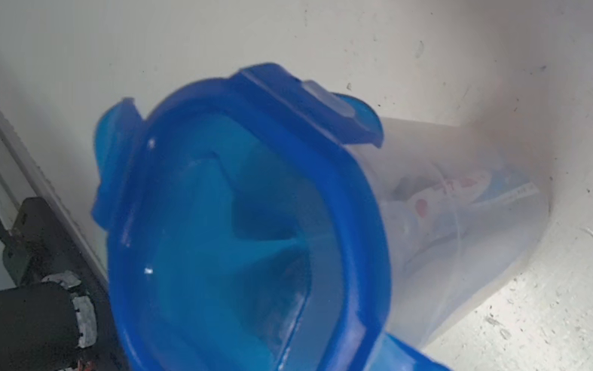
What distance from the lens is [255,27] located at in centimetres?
33.2

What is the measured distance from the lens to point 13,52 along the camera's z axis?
0.522 meters

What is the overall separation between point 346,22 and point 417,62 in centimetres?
5.1

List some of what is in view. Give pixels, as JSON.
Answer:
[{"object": "toothpaste tube", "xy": [463, 190]}, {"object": "blue lid", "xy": [230, 259]}]

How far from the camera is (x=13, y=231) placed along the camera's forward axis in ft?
1.656

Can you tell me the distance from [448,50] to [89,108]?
305 mm

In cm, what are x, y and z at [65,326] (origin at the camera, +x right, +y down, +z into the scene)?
(-14.9, 9.2, 43.6)

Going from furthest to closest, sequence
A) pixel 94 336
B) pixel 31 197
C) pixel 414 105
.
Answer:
pixel 31 197, pixel 94 336, pixel 414 105

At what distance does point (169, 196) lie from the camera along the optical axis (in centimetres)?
15.0

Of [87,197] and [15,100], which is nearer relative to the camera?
[87,197]

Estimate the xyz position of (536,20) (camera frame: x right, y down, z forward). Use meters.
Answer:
(0.108, -0.071, 0.209)

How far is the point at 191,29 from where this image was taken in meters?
0.372

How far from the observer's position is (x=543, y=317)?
0.214 meters

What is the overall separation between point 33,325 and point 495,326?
324mm

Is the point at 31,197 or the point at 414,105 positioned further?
the point at 31,197

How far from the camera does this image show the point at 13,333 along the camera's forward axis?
1.367 ft

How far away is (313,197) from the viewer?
12.1 centimetres

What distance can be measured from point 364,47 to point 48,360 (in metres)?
0.309
